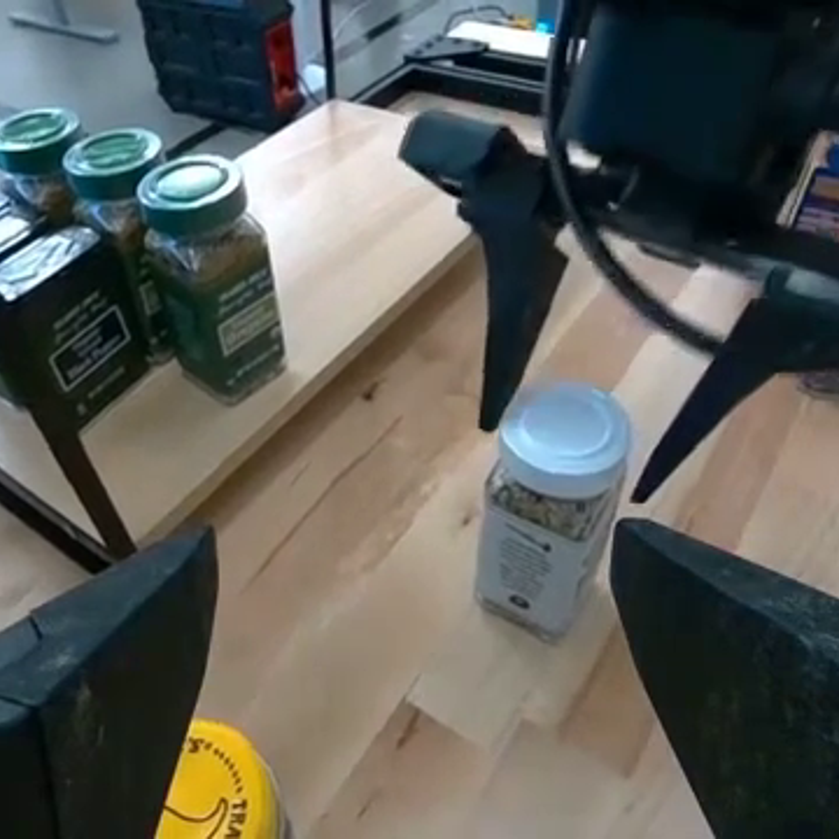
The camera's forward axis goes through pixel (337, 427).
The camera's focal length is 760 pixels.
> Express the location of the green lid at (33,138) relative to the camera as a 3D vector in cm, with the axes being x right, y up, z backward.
-14.2, 13.5, -35.3
